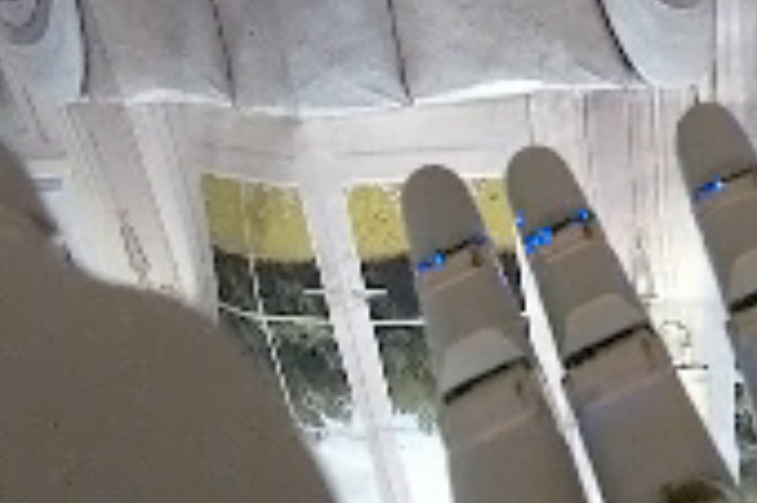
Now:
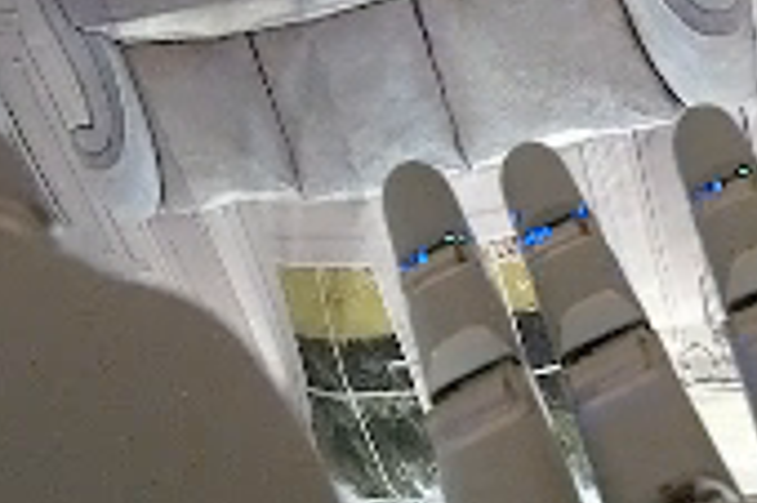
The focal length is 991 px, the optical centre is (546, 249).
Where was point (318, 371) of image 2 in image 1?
[232, 287]
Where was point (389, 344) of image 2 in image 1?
[308, 270]
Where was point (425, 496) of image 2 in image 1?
[336, 424]
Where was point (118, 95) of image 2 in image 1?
out of view
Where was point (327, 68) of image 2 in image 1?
out of view
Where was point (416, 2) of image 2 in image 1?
out of view
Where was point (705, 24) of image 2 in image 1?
out of view
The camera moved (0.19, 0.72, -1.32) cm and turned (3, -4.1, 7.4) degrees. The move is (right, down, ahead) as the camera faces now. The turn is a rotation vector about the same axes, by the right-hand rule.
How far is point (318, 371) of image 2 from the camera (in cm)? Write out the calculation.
Same point in image 1: (232, 287)
Lens distortion: small, but non-square pixels can throw off triangulation
Depth ≈ 101.4 cm
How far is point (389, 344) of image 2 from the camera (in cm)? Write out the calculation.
Same point in image 1: (308, 270)
Lens distortion: small
Without the rotation = (308, 270) rotated by (-3, 4.1, -7.4) degrees = (389, 347)
Parallax in y = 347 - 344 = 3 px, too small to triangulate
Depth ≈ 94.6 cm
